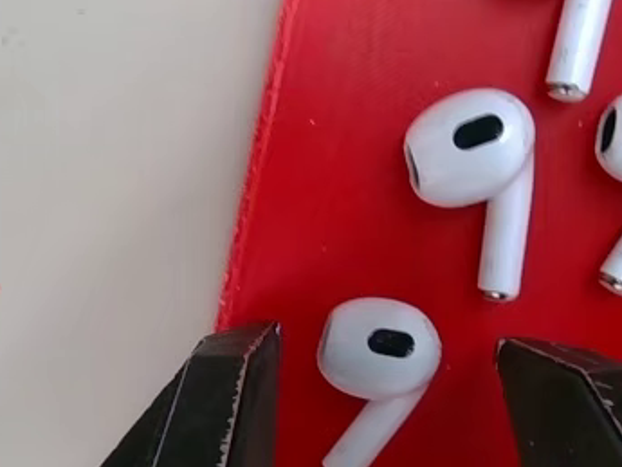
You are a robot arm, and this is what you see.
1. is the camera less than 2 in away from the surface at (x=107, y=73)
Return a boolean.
false
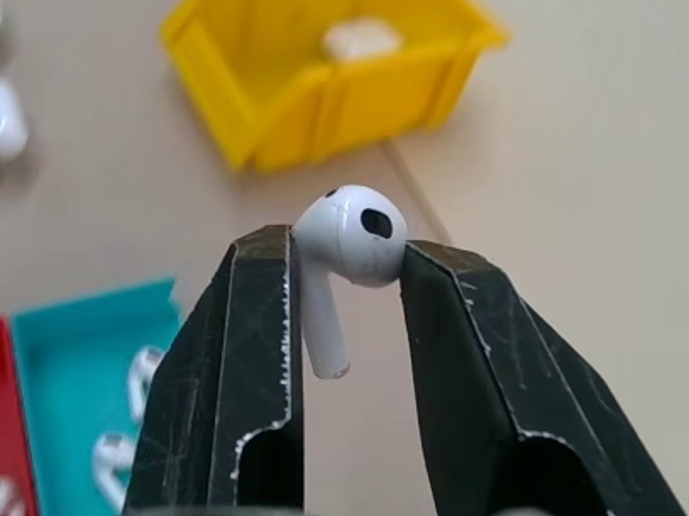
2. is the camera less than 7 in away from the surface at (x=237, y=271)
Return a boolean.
true
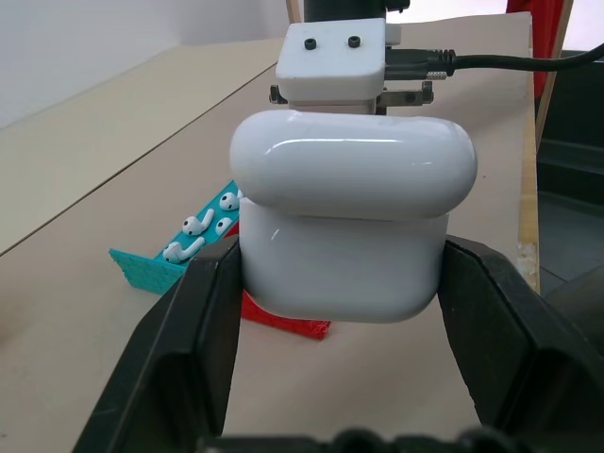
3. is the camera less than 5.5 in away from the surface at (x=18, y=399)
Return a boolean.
false
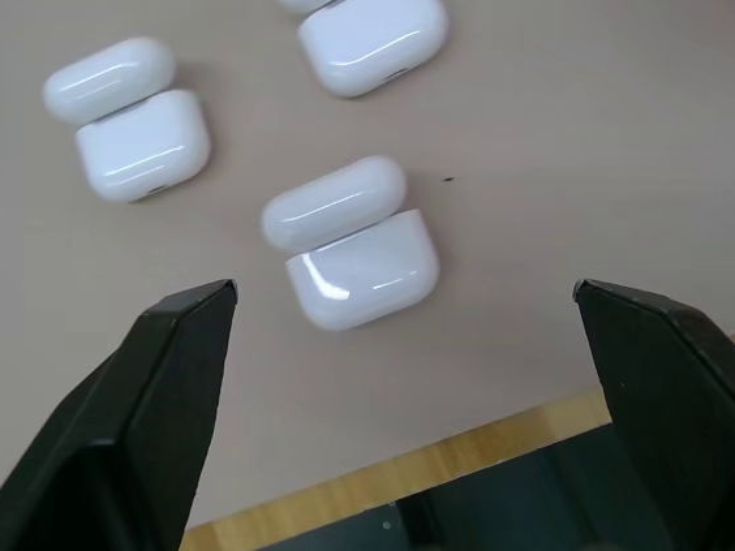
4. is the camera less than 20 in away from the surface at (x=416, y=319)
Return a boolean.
true
